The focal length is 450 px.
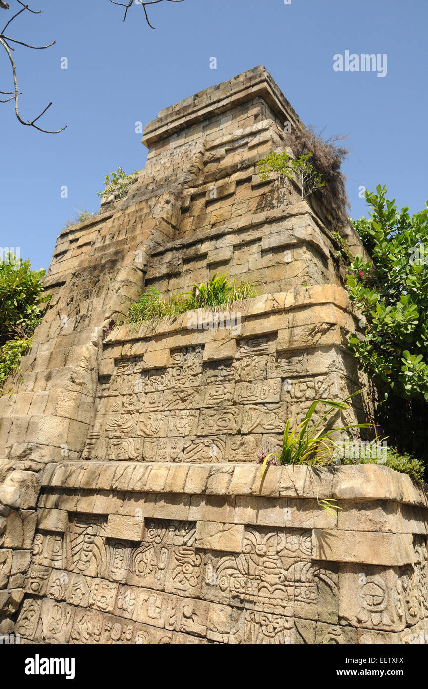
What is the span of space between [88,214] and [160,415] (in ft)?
24.9

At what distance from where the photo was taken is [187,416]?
5750 millimetres

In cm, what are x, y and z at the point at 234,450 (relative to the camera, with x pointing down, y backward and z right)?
(121, -518, 24)

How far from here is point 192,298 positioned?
6641mm

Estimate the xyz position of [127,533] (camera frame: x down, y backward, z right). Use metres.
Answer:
(2.17, -5.18, -0.99)

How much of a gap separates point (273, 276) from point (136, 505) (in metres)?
3.42

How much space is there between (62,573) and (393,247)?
584cm

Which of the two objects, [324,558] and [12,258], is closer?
[324,558]

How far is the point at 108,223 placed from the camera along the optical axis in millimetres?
9469

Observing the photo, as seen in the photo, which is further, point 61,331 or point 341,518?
point 61,331

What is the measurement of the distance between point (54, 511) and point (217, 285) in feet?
12.2

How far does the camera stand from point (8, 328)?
9.48 m

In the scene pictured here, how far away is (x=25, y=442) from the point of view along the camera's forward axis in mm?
6219

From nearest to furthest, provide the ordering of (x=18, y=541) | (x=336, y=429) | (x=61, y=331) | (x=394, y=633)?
(x=394, y=633) < (x=336, y=429) < (x=18, y=541) < (x=61, y=331)

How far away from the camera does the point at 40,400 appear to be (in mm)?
6602

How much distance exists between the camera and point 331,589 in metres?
3.86

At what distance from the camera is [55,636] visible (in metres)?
5.24

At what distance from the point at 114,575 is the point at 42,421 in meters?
2.28

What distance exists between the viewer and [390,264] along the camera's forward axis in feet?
19.3

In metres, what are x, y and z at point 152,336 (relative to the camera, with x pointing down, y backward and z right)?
(-0.11, -6.53, -0.89)

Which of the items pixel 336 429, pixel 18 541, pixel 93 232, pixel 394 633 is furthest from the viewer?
pixel 93 232

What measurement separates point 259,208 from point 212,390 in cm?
331

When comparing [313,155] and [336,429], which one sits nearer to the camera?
[336,429]
